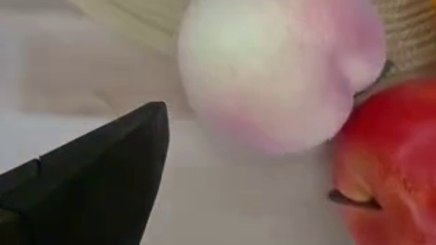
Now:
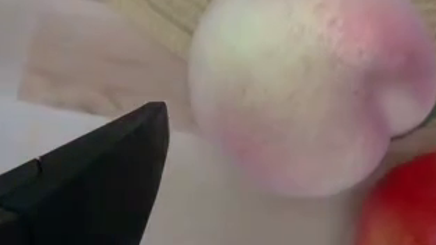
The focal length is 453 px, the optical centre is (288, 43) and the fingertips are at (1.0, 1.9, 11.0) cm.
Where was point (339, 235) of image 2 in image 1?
[320, 175]
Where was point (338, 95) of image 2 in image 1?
[308, 71]
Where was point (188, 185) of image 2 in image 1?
[189, 162]
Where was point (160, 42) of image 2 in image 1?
[144, 45]
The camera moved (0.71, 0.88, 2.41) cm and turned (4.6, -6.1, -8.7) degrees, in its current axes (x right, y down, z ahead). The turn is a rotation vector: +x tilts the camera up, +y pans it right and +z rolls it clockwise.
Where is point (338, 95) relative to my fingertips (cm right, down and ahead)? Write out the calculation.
Match in image 1: (308, 71)
Lens distortion: small
Without the rotation = (308, 71) rotated by (-4.6, 6.1, 8.7) degrees = (350, 115)
Disparity in y = 115 - 95 = 20 px
Pixels from centre = 115 - 43 = 72 px
Depth = (focal length * move down - pixels from centre * move ahead) / disparity = (453 * 0.88 - 72 * 2.41) / 20 = (398.64 - 173.52) / 20 = 225.12 / 20 = 11.3 cm
Right of the camera = (x - centre x) * depth / focal length = (338 - 288) * 11.3 / 453 = 1.2 cm
Down from the camera = (y - centre y) * depth / focal length = (95 - 43) * 11.3 / 453 = 1.3 cm
Offset = (right, down, depth) - fingertips = (1.2, 1.3, 11.3) - (1.0, 1.9, 11.0) = (0.2, -0.6, 0.3) cm
Between the fingers? yes
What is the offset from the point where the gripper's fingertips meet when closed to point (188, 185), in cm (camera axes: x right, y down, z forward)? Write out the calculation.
Match in image 1: (189, 162)
Lens distortion: small
Without the rotation = (189, 162) rotated by (-4.6, 6.1, 8.7) degrees = (217, 186)
Disparity in x = 217 - 188 = 29 px
Pixels from centre = 217 - 288 = -71 px
Depth = (focal length * move right - pixels from centre * move ahead) / disparity = (453 * 0.71 - (-71) * 2.41) / 29 = (321.63 - (-171.11)) / 29 = 492.74 / 29 = 17.0 cm
Right of the camera = (x - centre x) * depth / focal length = (188 - 288) * 17.0 / 453 = -3.8 cm
Down from the camera = (y - centre y) * depth / focal length = (185 - 43) * 17.0 / 453 = 5.3 cm
Offset = (right, down, depth) - fingertips = (-3.8, 5.3, 17.0) - (1.0, 1.9, 11.0) = (-4.8, 3.4, 6.0) cm
Between the fingers? no
